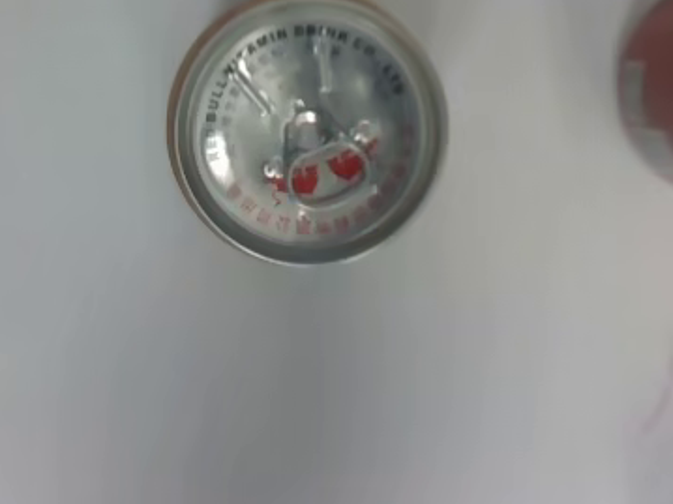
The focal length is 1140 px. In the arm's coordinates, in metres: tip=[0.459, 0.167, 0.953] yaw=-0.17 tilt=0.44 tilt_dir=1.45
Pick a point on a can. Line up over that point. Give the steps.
Can: pixel (308, 120)
Going straight down, the gripper lands at: (265, 246)
Error right in the image ≈ 0.010 m
Error up in the image ≈ 0.027 m
Image right, in the arm's axes = (cos(yaw), sin(yaw)) = (cos(-0.17), sin(-0.17)) = (0.986, -0.169)
Image up, in the arm's axes = (-sin(yaw), cos(yaw)) = (0.169, 0.986)
Move = error right × image right + error up × image up = 0.010 × (0.986, -0.169) + 0.027 × (0.169, 0.986) = (0.014, 0.025) m
Goal = tip + move = (0.459, 0.167) + (0.014, 0.025) = (0.473, 0.192) m
Length of the move = √(0.014² + 0.025²) = 0.029 m
Lined up already (within 0.02 m)? 0.029 ≥ 0.02, so no
